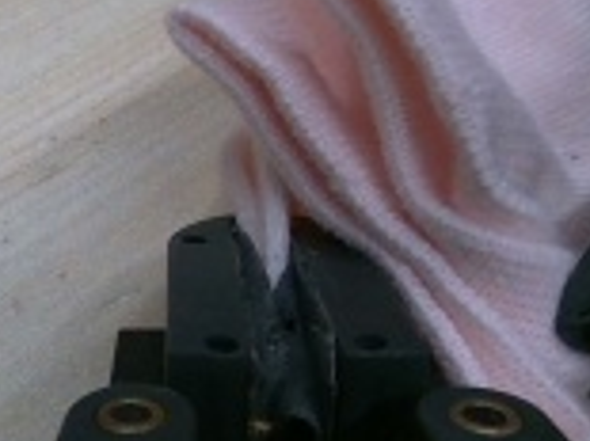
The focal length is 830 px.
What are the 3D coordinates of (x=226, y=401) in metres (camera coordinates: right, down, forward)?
(-0.006, 0.016, 0.072)

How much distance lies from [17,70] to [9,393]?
55 millimetres

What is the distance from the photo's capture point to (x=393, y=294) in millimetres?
84

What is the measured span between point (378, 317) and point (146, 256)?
0.049 m

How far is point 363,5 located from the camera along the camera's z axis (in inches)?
3.44

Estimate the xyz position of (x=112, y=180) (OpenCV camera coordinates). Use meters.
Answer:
(-0.028, -0.006, 0.124)

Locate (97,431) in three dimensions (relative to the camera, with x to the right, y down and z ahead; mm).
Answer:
(-16, 17, 65)

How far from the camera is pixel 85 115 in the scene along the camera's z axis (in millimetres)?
129

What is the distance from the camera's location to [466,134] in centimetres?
8.8

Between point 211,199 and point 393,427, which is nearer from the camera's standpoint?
point 393,427

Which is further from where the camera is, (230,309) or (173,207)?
(173,207)

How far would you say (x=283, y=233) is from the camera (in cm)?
9.5

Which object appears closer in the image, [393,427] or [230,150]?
[393,427]

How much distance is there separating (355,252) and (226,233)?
0.59 inches

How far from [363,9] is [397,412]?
4.1cm

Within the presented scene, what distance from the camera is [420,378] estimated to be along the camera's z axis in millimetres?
75

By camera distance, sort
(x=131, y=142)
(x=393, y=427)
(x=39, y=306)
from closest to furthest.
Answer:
(x=393, y=427) → (x=39, y=306) → (x=131, y=142)

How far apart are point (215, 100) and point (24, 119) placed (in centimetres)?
3.2

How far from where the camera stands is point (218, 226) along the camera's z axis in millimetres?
97

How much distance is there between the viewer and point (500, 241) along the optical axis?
0.093m

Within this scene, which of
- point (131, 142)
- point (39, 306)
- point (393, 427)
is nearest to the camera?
point (393, 427)

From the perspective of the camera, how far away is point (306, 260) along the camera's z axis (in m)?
0.089

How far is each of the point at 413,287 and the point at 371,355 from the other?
0.018m
